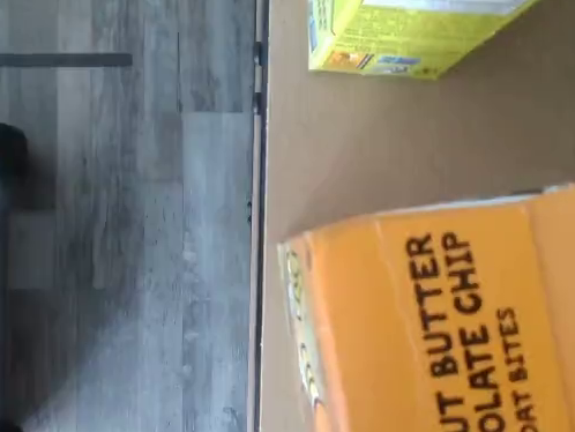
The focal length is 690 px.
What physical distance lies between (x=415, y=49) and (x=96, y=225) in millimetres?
810

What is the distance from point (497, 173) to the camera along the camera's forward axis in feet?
0.871

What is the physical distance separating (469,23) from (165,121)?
32.45 inches

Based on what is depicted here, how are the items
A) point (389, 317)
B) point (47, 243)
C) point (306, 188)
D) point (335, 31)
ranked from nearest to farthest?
1. point (389, 317)
2. point (335, 31)
3. point (306, 188)
4. point (47, 243)

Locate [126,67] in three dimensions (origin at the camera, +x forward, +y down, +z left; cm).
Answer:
(99.3, -20.8, 22.7)

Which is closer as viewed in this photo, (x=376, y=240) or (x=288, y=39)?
(x=376, y=240)

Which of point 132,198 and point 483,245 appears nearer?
point 483,245

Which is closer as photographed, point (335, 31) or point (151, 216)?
point (335, 31)

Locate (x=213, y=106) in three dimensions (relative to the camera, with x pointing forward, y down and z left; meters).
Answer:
(1.000, -0.155, 0.106)

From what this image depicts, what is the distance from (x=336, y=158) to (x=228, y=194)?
0.738 m

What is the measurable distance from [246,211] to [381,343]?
2.918ft

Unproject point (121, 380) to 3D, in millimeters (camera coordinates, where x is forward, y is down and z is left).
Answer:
(961, 229, 231)

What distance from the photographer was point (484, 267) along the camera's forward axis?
0.109m

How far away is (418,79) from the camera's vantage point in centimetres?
26.6

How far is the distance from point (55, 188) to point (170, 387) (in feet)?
1.051

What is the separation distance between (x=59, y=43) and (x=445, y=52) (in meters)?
0.866

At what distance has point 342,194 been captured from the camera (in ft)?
0.859

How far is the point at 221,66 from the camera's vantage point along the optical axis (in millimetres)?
1004

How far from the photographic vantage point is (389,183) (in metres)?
0.263

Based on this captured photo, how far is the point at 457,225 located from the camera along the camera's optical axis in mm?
109

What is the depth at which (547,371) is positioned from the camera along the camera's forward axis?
0.109m

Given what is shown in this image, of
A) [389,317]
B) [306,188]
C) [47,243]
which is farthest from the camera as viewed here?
[47,243]

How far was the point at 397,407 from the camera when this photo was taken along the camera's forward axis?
109 millimetres
